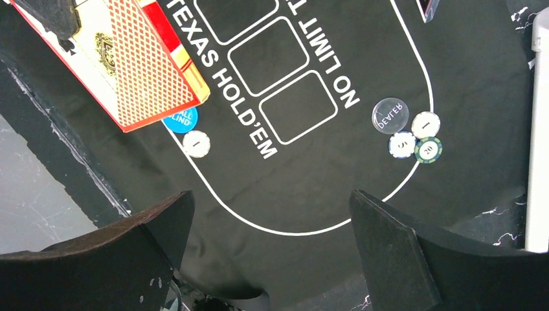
1. Please tell me the depth of the spot at (383, 258) as seen from the camera.
10.2 cm.
2. Between the spot at (428, 14) and the spot at (411, 208), which is further from where the shot was taken?
The spot at (411, 208).
3. What depth does the camera see the spot at (408, 137) at?
39.8 cm.
4. How long would a straight line from the spot at (428, 14) to the spot at (311, 260) be?
38.5 cm.
